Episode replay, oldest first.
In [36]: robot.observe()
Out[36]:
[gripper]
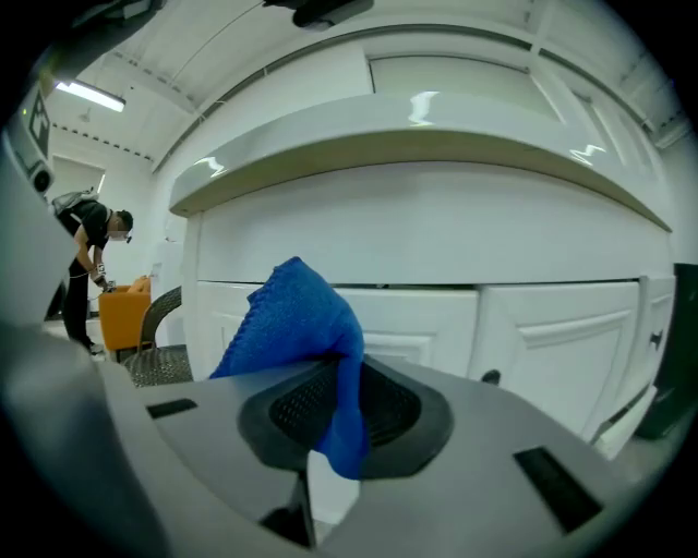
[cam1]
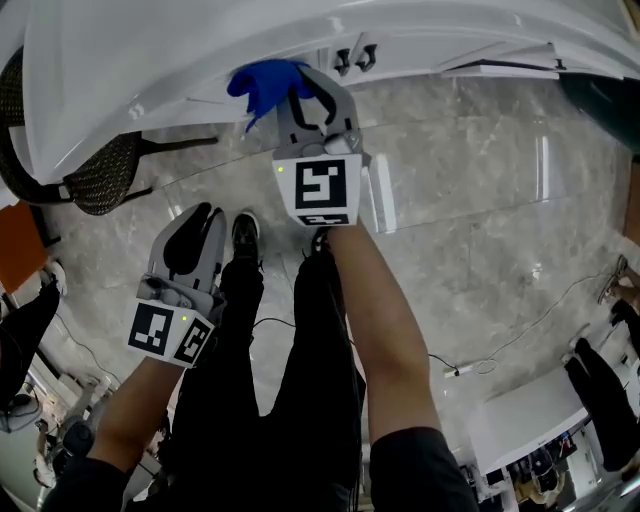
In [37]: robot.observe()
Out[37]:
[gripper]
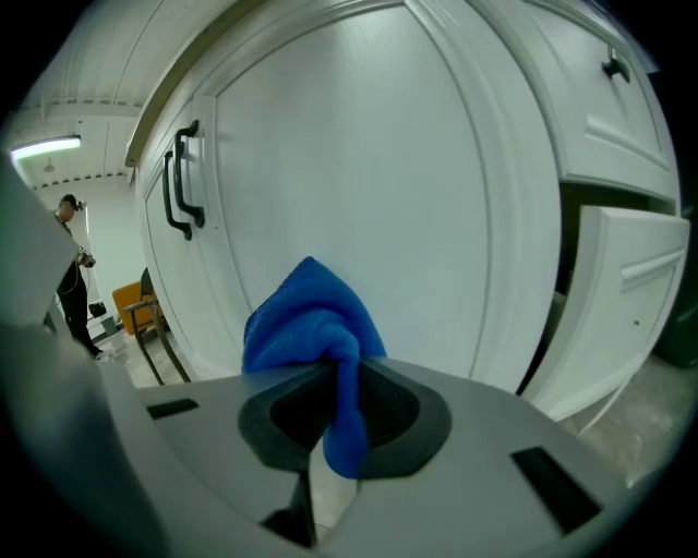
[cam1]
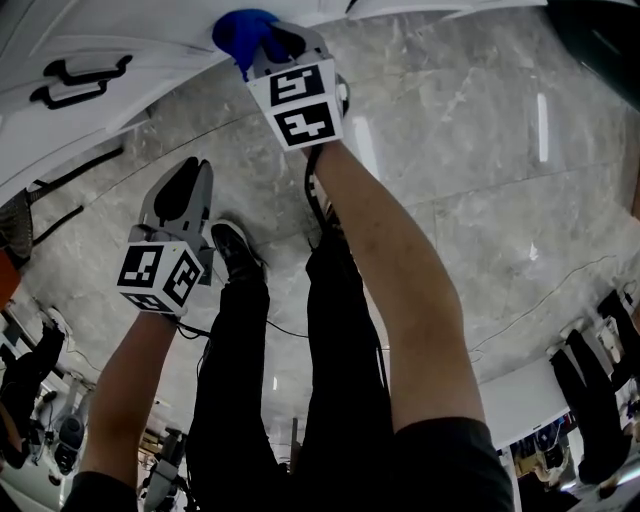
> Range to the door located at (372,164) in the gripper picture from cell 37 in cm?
8.3 cm.
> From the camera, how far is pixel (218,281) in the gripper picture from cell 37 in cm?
15.4 cm.
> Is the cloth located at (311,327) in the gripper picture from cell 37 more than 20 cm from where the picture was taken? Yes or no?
No.
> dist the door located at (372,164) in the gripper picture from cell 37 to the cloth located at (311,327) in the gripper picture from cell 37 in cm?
10.3 cm.
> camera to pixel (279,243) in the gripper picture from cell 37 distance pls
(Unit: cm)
11.7 cm.
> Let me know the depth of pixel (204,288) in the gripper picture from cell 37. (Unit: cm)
17.1 cm.
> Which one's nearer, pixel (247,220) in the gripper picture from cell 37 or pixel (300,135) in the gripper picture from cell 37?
Pixel (300,135) in the gripper picture from cell 37.
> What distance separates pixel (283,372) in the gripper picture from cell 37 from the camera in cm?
7.7 cm.
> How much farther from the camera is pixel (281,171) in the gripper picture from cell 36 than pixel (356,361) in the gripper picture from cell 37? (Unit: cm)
2.0 cm.
